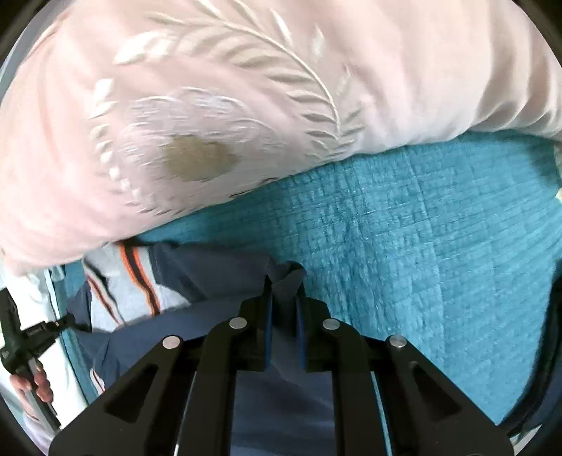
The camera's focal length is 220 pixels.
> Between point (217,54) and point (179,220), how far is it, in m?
around 0.168 m
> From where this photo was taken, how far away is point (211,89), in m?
around 0.080 m
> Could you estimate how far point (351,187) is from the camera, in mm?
around 167 mm
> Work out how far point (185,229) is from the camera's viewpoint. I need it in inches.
around 7.8 in
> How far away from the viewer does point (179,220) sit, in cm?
around 20.1 cm
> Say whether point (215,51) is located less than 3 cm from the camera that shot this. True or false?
false
